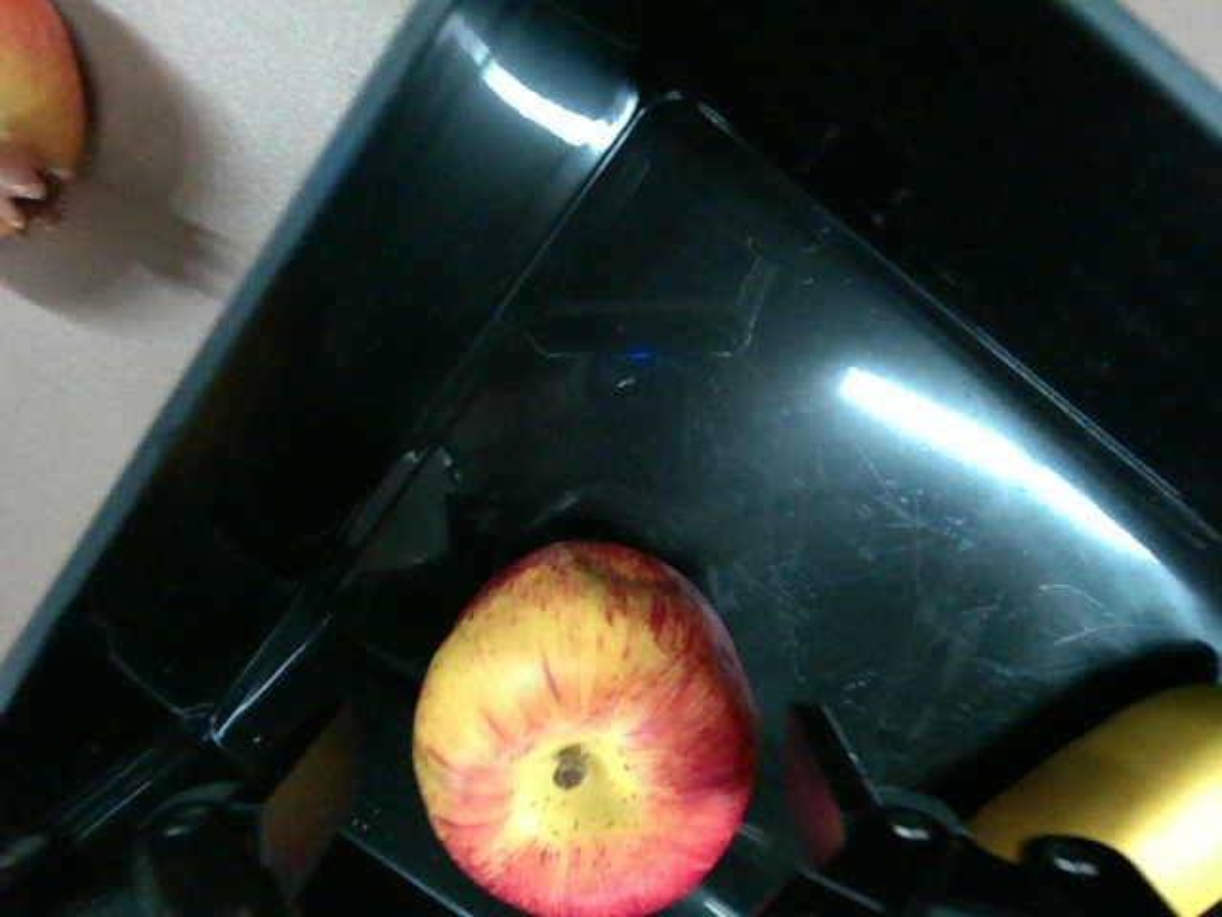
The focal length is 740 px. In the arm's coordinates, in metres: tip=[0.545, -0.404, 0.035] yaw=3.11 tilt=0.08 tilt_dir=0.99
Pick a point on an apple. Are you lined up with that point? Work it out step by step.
Apple: at (583, 726)
Going straight down, the gripper lands at: (570, 746)
Offset right in the image: about 0.005 m
Offset up in the image: about 0.020 m
Image right, in the arm's axes = (cos(yaw), sin(yaw)) = (cos(3.11), sin(3.11)) = (-1.000, 0.032)
Image up, in the arm's axes = (-sin(yaw), cos(yaw)) = (-0.032, -1.000)
Move = offset right * image right + offset up * image up = 0.005 * (-1.000, 0.032) + 0.020 * (-0.032, -1.000) = (-0.006, -0.020) m
Goal = tip + move = (0.545, -0.404) + (-0.006, -0.020) = (0.539, -0.424) m
Distance to move = sqrt((-0.006)^2 + (-0.020)^2) = 0.021 m
Lined up (within 0.02 m)? 0.021 >= 0.02, so no
